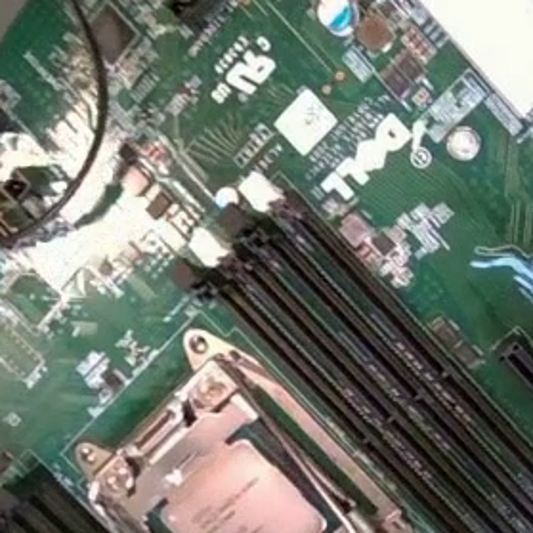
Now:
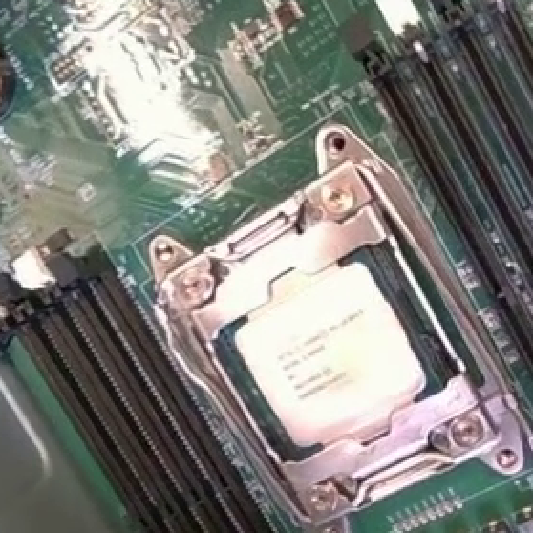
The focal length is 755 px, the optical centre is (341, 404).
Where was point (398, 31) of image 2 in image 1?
[214, 263]
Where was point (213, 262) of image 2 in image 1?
[127, 460]
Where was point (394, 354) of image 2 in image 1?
[293, 505]
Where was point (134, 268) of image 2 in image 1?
[68, 471]
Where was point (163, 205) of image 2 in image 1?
[76, 418]
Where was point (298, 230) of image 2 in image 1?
[188, 421]
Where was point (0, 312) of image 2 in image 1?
out of view
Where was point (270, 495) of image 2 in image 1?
out of view
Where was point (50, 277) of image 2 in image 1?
out of view
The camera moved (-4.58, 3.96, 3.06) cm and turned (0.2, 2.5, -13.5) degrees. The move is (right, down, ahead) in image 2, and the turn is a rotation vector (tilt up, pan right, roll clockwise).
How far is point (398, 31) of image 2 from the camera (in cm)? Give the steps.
Same point in image 1: (214, 263)
Lens distortion: small
Corrected for the turn = (214, 263) rotated by (-0.2, -2.5, 13.5) degrees = (217, 235)
Disparity in y = 235 − 31 = 204 px
Pixels from centre = 235 − 404 = -169 px
Depth = (focal length × move down − pixels from centre × move ahead) / disparity = (755 × 3.96 − (-169) × 3.06) / 204 = (2989.8 − (-517.14)) / 204 = 3506.94 / 204 = 17.2 cm
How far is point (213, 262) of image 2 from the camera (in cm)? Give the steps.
Same point in image 1: (127, 460)
Lens distortion: small
Corrected for the turn = (127, 460) rotated by (-0.2, -2.5, 13.5) degrees = (84, 407)
Disparity in y = 407 − 262 = 145 px
Pixels from centre = 407 − 404 = 3 px
Depth = (focal length × move down − pixels from centre × move ahead) / disparity = (755 × 3.96 − 3 × 3.06) / 145 = (2989.8 − 9.18) / 145 = 2980.62 / 145 = 20.6 cm
